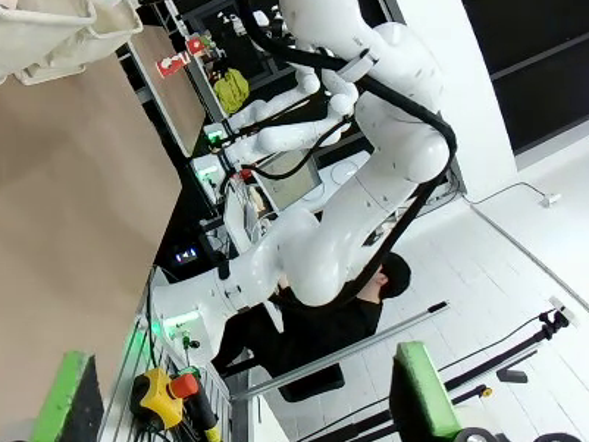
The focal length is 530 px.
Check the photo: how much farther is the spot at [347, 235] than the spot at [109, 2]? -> 20.2 cm.
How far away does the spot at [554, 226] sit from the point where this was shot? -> 384.7 cm.
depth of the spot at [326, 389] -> 281.1 cm.
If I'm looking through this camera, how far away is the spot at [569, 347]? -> 284.3 cm.
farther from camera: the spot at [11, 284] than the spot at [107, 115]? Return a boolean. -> False
